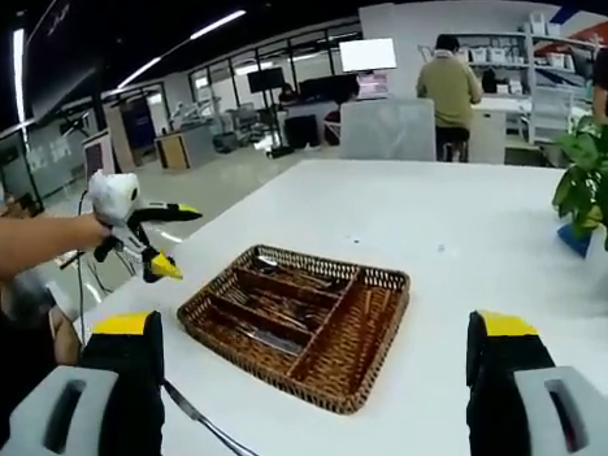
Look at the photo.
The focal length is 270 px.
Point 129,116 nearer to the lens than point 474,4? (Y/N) N
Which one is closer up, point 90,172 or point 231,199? Pretty sure it's point 90,172.
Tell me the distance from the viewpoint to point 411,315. About 0.42 m.
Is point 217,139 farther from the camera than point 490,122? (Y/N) Y
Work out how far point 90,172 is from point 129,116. approx 6.03 m
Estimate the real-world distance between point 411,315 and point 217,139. Just about 5.70 m.
